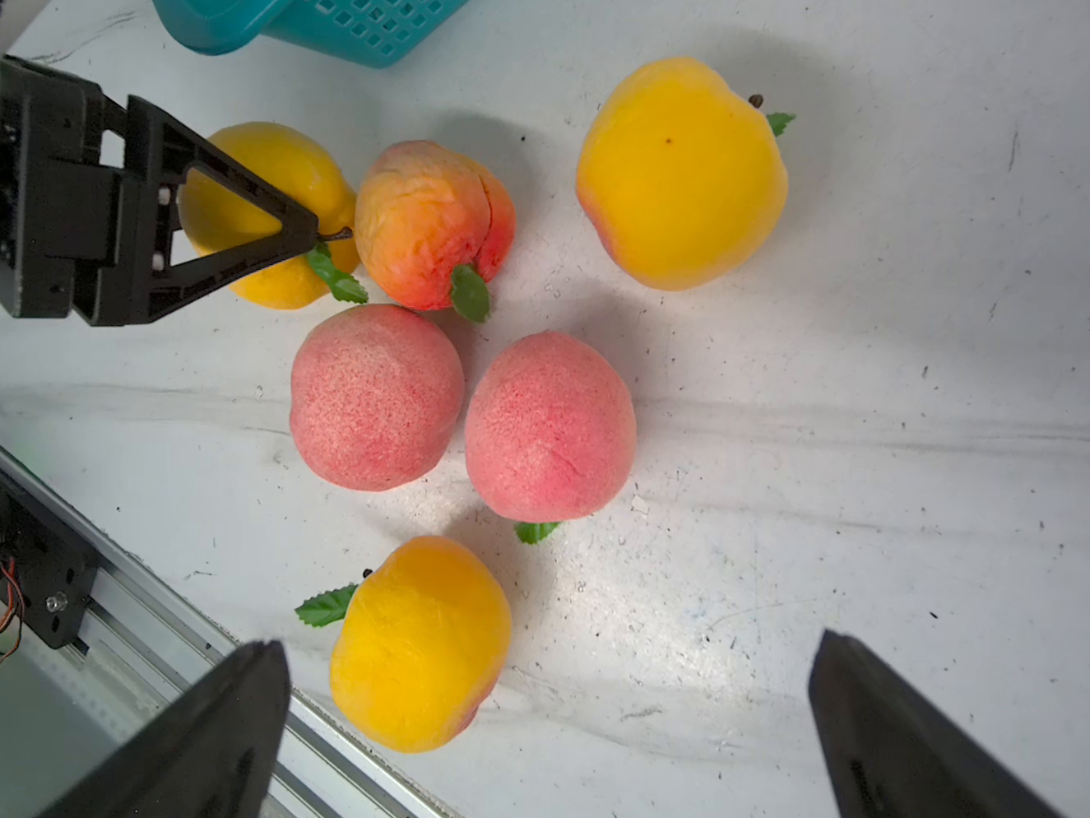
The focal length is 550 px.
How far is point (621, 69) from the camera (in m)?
0.26
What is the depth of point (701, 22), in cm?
25.2
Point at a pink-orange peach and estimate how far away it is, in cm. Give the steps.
Location: (551, 421)
Edges: (466, 427), (635, 427)
Size in pixels = 635 − 466 = 169 px
Actual size ≈ 6.6 cm
Distance from the camera = focal length × actual size / size in pixels = 550 × 6.6 / 169 = 21.5 cm
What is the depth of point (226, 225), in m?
0.23
